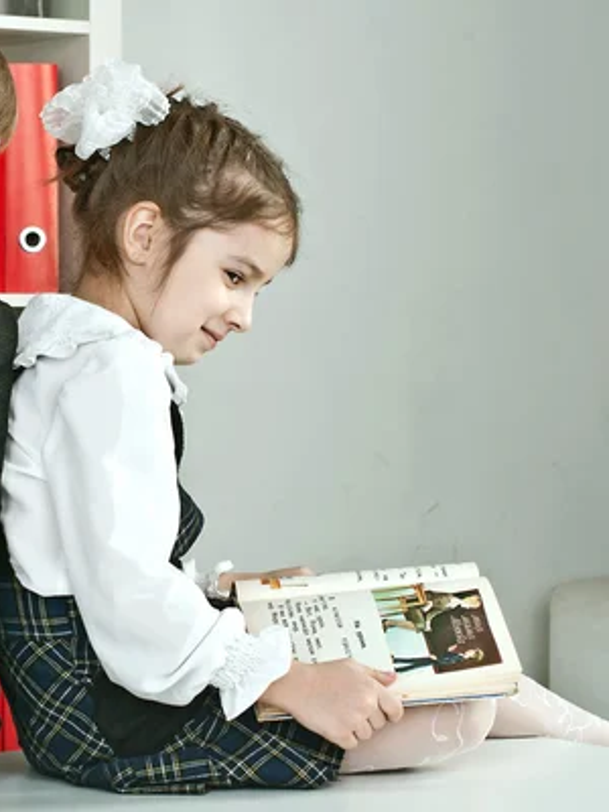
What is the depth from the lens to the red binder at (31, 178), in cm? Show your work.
Edges: (31, 62), (31, 293)
Physical size parallel to the image plane: about 31.2 cm
Apparent size = 293 - 62 = 231 px
Focal length: about 2430 px
Depth = focal length * physical size / apparent size = 2430 * 31.2 / 231 = 328.2 cm
